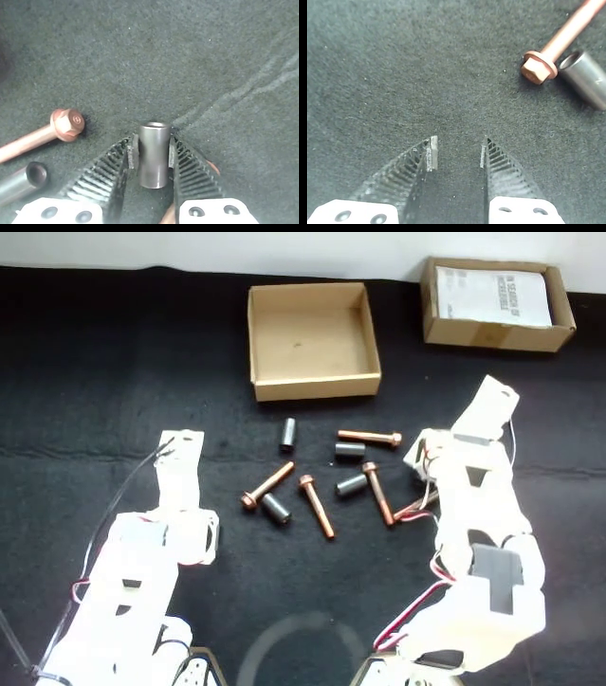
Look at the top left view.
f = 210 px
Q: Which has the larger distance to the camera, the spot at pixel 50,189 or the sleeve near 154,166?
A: The spot at pixel 50,189
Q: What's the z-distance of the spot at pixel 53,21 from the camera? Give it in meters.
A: 0.134 meters
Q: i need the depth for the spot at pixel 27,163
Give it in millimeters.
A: 152 millimeters
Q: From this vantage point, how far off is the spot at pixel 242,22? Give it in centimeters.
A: 11.6 centimeters
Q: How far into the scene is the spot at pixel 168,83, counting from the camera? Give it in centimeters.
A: 12.8 centimeters
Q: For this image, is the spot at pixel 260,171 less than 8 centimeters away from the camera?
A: No
